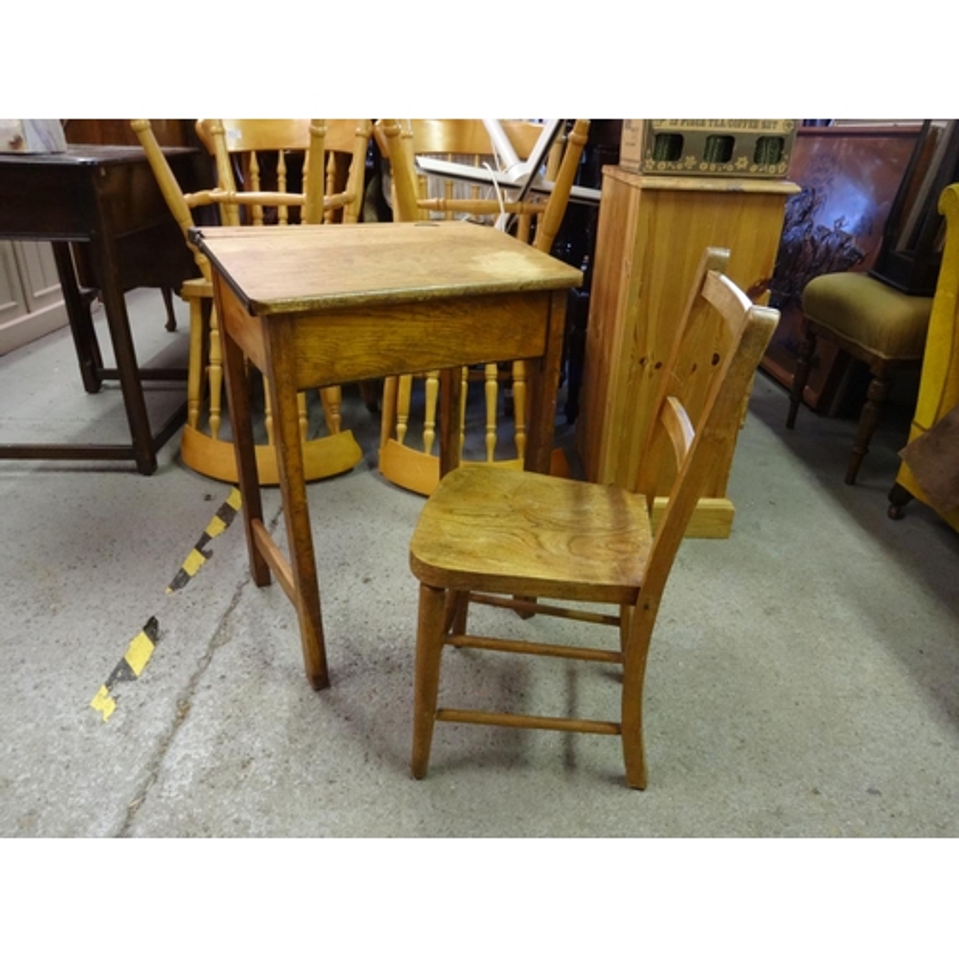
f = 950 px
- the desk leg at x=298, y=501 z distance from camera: 1.52m
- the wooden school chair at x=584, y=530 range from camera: 1.48m
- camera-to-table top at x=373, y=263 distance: 1.52m
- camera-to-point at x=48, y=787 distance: 1.50m
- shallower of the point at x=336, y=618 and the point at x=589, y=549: the point at x=589, y=549
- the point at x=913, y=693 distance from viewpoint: 1.75m
